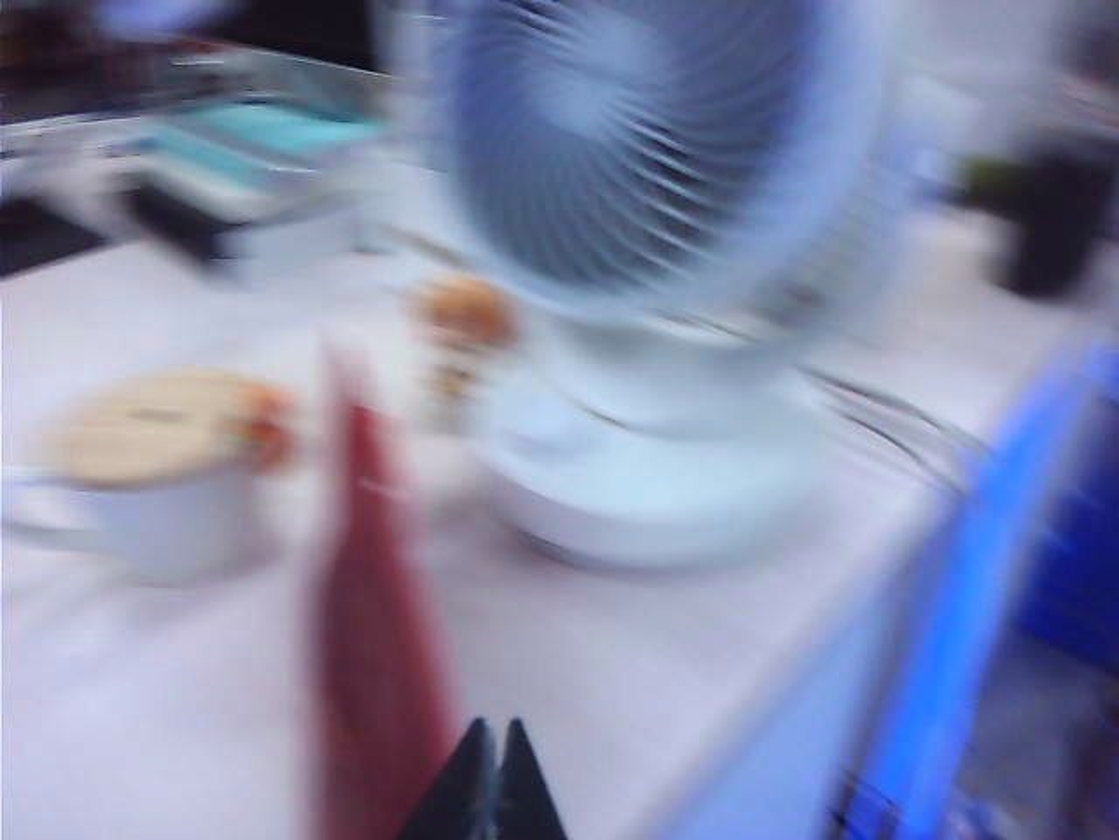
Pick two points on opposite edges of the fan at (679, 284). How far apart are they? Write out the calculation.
True span ~ 18.1 cm
Edges: (500, 284), (875, 284)
Span in pixels = 875 - 500 = 375 px
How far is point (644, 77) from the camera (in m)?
0.301
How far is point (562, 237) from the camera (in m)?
0.337
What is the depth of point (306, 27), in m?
0.693
